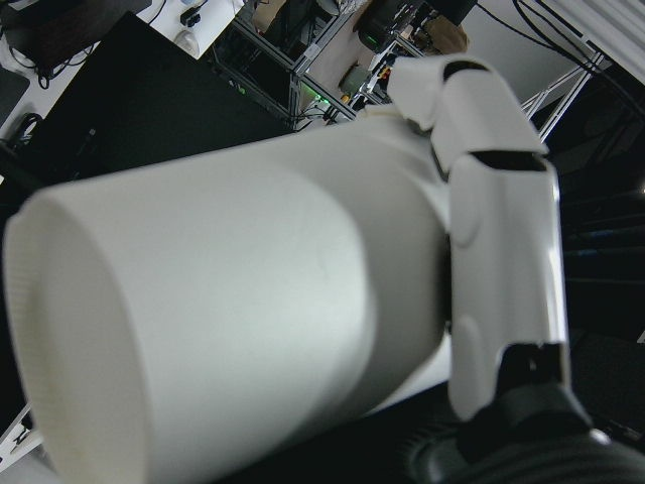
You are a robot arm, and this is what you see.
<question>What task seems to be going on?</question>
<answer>Grasping or holding an object</answer>
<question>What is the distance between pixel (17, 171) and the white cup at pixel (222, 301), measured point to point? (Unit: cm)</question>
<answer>63.8</answer>
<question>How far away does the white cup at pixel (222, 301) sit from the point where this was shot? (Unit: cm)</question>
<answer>9.5</answer>
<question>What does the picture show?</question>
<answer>A robotic hand with white and black fingers holds a pale, cup-like object in a cluttered workspace with cables and metal frames.</answer>
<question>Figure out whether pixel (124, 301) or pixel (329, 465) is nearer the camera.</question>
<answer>pixel (124, 301)</answer>
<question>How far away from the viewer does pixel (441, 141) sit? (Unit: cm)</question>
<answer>11.2</answer>
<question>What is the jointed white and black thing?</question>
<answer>A robotic finger</answer>
